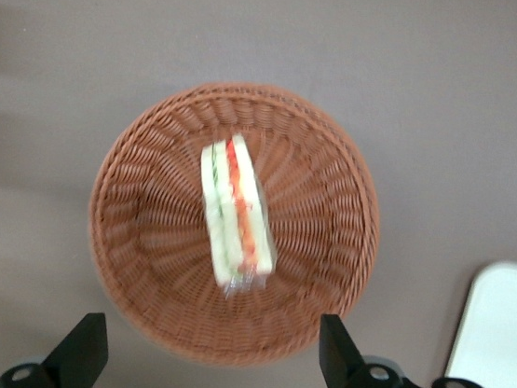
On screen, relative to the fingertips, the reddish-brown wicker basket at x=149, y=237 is higher.
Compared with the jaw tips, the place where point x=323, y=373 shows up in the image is lower.
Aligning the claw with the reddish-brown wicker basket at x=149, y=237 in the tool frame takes 9 centimetres left and 3 centimetres down.
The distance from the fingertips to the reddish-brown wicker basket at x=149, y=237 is 26 centimetres.
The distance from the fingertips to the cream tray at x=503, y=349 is 45 centimetres.
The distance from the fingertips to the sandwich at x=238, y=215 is 15 centimetres.
